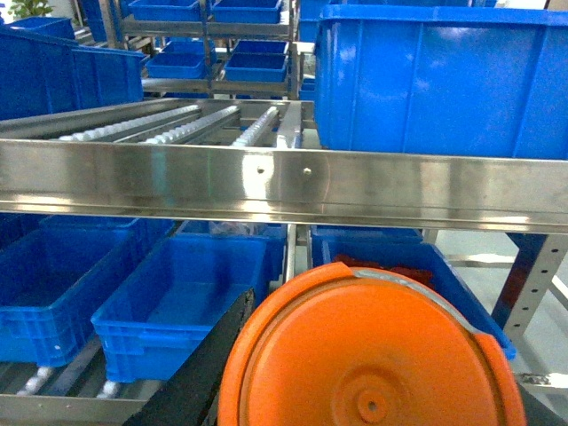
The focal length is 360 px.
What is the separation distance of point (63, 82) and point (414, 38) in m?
0.799

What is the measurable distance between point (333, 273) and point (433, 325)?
0.023 meters

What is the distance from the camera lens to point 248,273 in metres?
1.121

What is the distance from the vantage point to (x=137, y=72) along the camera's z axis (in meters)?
1.160

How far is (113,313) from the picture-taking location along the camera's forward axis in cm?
78.3

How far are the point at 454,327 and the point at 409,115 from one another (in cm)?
39.1

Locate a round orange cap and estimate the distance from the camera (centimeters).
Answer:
[373,354], 6.4 centimeters

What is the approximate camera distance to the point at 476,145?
0.435m

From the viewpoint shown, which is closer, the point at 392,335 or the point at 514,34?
the point at 392,335

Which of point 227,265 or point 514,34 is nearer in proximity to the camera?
point 514,34

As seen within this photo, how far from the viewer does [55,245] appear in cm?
115.6

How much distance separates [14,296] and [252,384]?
1260mm

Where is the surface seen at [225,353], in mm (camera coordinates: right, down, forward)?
(-12, 24, 66)

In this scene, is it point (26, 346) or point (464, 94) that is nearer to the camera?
point (464, 94)

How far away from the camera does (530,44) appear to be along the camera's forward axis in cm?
38.6

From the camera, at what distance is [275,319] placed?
0.064m

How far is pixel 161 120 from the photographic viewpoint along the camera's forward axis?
0.951m

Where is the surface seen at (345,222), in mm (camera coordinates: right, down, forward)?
(73, 1, 471)
